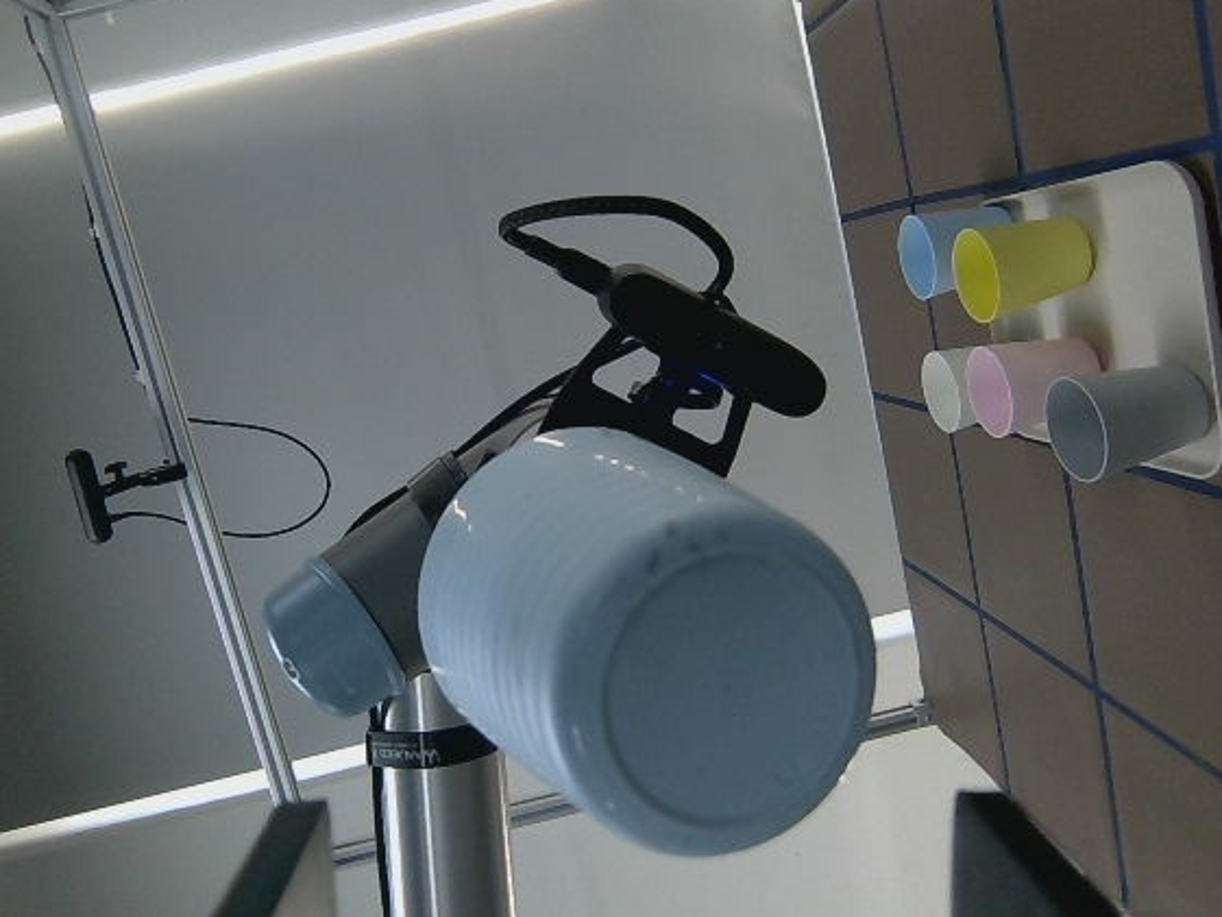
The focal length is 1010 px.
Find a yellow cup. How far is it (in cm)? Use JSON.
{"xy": [1016, 264], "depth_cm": 77.5}
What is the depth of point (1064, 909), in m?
0.11
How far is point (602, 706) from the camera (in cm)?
19.9
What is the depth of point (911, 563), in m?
1.37
